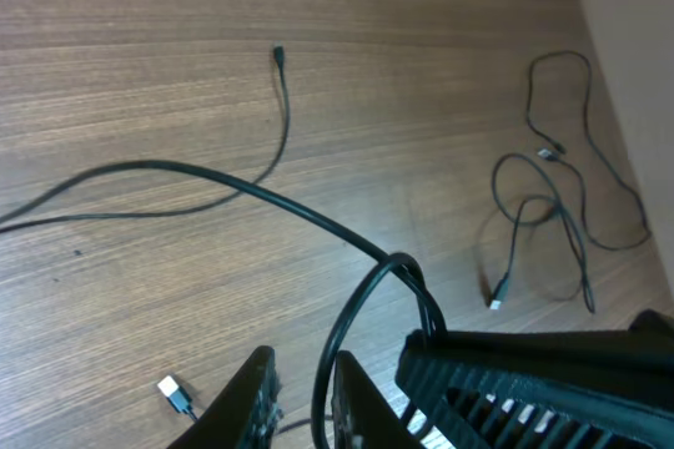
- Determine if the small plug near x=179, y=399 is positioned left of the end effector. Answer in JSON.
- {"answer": true}
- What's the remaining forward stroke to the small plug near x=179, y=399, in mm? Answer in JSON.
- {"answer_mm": 168}
